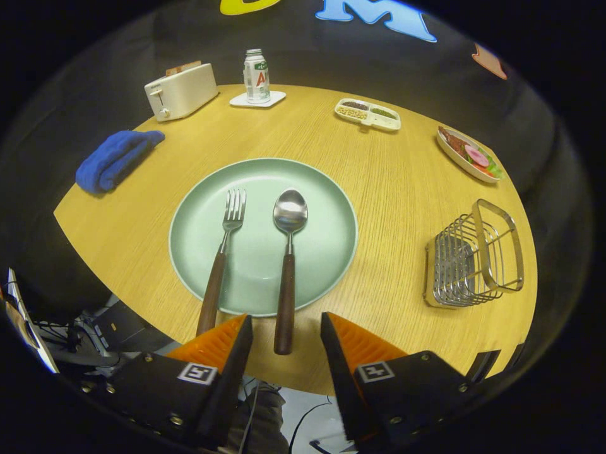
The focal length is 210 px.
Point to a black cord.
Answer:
[310, 413]

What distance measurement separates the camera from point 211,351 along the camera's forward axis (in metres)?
0.082

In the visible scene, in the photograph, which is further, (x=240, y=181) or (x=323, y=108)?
(x=323, y=108)

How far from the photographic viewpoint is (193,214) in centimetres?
23.2

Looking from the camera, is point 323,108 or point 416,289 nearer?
point 416,289

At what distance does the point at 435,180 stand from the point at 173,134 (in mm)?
568

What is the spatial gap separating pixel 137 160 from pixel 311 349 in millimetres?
479

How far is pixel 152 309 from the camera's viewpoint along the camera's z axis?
175mm

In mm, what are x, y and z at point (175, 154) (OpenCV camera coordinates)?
(-244, -167, 327)

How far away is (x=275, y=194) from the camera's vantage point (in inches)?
10.52

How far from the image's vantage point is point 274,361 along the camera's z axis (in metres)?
0.160

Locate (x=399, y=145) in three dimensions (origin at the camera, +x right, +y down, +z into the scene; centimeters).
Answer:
(20.5, -19.4, 36.8)

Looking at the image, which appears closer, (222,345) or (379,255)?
(222,345)

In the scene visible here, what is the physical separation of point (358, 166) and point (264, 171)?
0.151 metres

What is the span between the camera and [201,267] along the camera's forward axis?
0.200 metres

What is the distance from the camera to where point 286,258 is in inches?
7.85

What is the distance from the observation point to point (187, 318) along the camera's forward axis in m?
0.176

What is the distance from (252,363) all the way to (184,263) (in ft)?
0.460

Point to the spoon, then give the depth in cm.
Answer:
(286, 265), 19.2 cm
